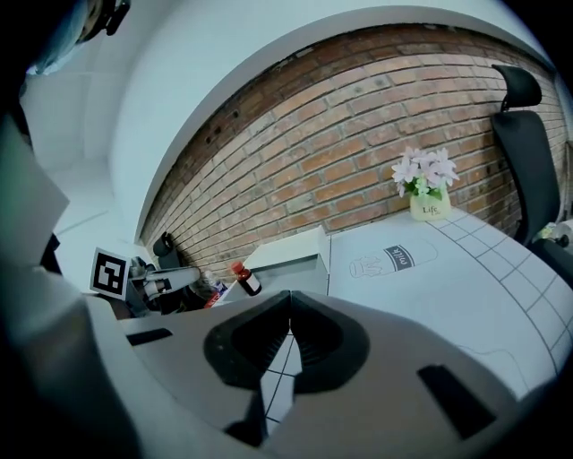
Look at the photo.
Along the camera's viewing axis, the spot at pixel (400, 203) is 395 mm out.
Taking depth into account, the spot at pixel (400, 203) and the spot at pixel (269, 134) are 543 mm apart.
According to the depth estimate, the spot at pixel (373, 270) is 257 mm from the camera.
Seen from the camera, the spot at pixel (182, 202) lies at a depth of 771 mm.
